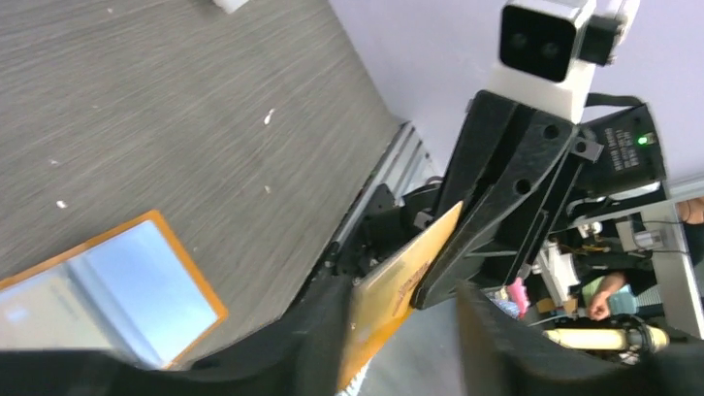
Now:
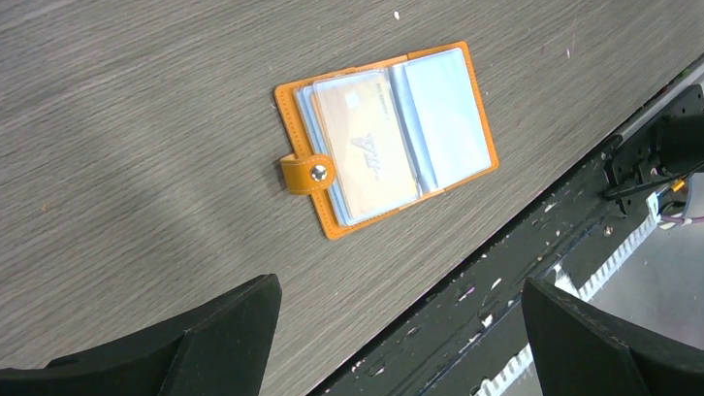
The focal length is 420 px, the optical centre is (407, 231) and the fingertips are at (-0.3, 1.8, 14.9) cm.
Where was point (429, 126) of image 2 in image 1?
[134, 307]
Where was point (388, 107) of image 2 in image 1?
[73, 305]
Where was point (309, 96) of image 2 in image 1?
out of view
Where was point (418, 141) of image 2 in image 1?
[127, 327]
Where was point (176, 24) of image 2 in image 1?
out of view
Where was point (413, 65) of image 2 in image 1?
[96, 252]
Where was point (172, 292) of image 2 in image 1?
out of view
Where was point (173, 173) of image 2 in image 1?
out of view
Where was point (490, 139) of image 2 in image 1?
[210, 292]
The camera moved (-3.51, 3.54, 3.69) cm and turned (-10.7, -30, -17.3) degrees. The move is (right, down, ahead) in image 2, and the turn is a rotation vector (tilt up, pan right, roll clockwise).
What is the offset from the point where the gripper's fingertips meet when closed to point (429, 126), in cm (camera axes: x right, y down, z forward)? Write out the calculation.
Match in image 1: (134, 307)
Lens distortion: small
With the camera's turn undone = (134, 307) rotated by (10.7, 30, 17.3) degrees = (386, 181)
Parallax in y = 181 - 126 = 55 px
Pixels from centre = 181 - 231 = -50 px
Depth = (focal length × move down - pixels from centre × move ahead) / parallax = (420 × 3.54 - (-50) × 3.69) / 55 = (1486.8 - (-184.5)) / 55 = 1671.3 / 55 = 30.4 cm
Right of the camera = (x - centre x) × depth / focal length = (429 - 407) × 30.4 / 420 = 1.6 cm
Down from the camera = (y - centre y) × depth / focal length = (126 - 231) × 30.4 / 420 = -7.6 cm
From the fingertips = (right, down, depth) - fingertips = (1.6, -7.6, 30.4) - (-0.3, 1.8, 14.9) = (1.9, -9.4, 15.5) cm
Between the fingers? no
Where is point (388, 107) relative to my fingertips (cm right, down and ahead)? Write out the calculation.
Match in image 1: (73, 305)
Lens distortion: small
With the camera's turn undone = (73, 305) rotated by (10.7, 30, 17.3) degrees = (347, 166)
Parallax in y = 166 - 107 = 59 px
Pixels from centre = 166 - 231 = -65 px
Depth = (focal length × move down - pixels from centre × move ahead) / parallax = (420 × 3.54 - (-65) × 3.69) / 59 = (1486.8 - (-239.85)) / 59 = 1726.65 / 59 = 29.3 cm
Right of the camera = (x - centre x) × depth / focal length = (388 - 407) × 29.3 / 420 = -1.3 cm
Down from the camera = (y - centre y) × depth / focal length = (107 - 231) × 29.3 / 420 = -8.7 cm
From the fingertips = (right, down, depth) - fingertips = (-1.3, -8.7, 29.3) - (-0.3, 1.8, 14.9) = (-1.0, -10.5, 14.4) cm
Between the fingers? no
